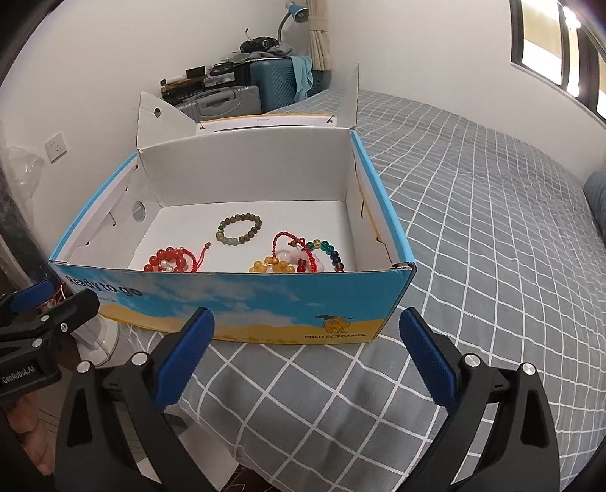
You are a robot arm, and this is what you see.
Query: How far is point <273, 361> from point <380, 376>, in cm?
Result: 9.9 cm
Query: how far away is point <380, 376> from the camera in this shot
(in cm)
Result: 18.0 cm
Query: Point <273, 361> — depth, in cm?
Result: 19.2 cm
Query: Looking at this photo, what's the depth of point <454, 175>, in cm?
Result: 48.3 cm
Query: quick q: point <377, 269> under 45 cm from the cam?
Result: Yes
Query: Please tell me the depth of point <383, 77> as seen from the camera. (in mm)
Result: 951 mm
